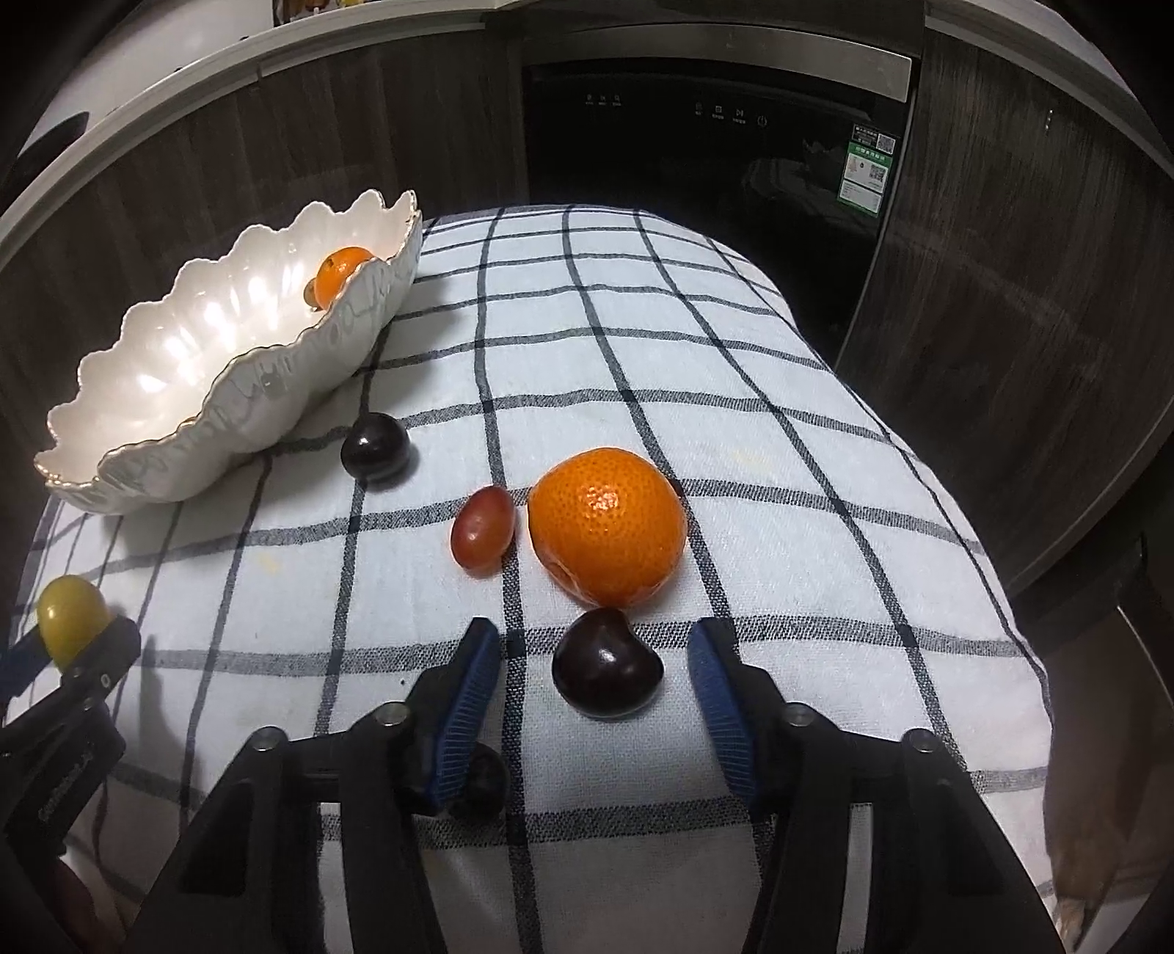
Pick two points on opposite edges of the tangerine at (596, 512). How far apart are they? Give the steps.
Physical size ≈ 4.1 cm
Opposite edges: (557, 465), (659, 587)
Size in pixels = √((659 - 557)² + (587 - 465)²) = 159 px
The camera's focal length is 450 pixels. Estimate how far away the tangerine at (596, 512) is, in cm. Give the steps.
Depth = focal length × physical size / size in pixels = 450 × 4.1 / 159 = 11.6 cm
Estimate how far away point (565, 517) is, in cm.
11.2
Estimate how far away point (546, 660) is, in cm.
12.3
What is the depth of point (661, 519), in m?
0.11
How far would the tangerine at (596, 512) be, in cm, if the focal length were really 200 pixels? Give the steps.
Depth = focal length × physical size / size in pixels = 200 × 4.1 / 159 = 5.2 cm
